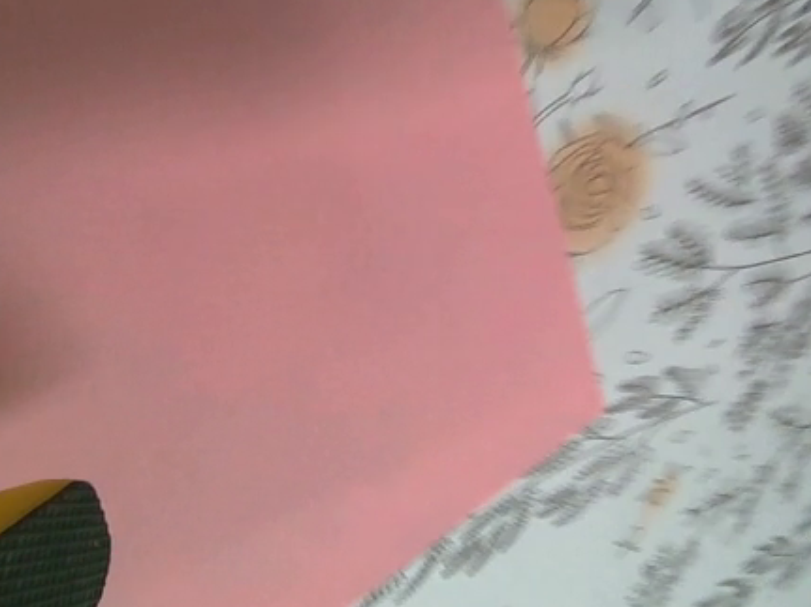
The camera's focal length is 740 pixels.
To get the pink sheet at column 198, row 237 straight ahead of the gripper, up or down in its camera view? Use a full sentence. In the camera picture, the jaws need to travel toward the pink sheet at column 198, row 237 by going up.
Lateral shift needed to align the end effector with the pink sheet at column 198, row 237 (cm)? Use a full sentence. The side offset from the fingertips to the pink sheet at column 198, row 237 works out to 4.0 cm to the left.
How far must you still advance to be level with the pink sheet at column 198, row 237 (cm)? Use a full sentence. In the gripper's forward direction, the gap from the tips to the pink sheet at column 198, row 237 measures 3.2 cm.
